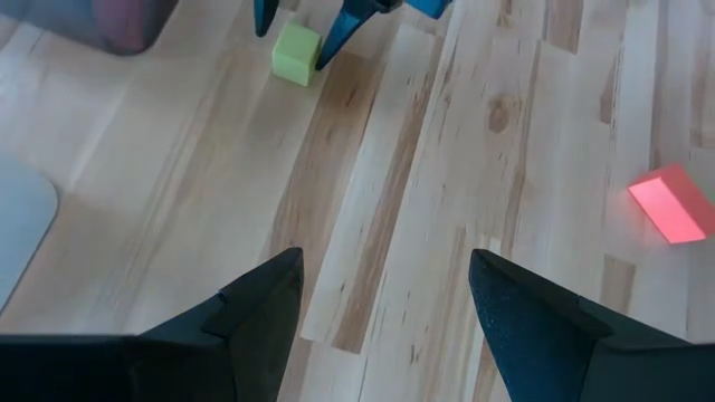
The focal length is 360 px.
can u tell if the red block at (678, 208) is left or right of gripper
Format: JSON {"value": "right"}
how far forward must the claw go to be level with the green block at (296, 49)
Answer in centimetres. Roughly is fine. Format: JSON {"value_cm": 19}
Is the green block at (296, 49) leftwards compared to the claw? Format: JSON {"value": true}
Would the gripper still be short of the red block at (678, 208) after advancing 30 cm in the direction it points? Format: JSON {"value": false}
